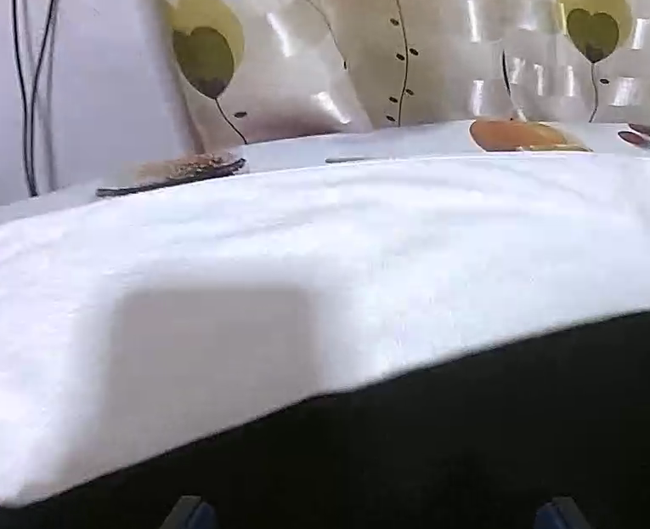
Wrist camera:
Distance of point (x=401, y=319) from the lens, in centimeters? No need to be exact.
19 centimeters.

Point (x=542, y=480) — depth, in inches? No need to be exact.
5 inches.

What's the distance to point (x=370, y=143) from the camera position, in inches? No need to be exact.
12 inches.

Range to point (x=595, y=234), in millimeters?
225 millimeters.

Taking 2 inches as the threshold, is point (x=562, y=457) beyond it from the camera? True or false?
True.

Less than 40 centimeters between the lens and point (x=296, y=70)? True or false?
True.

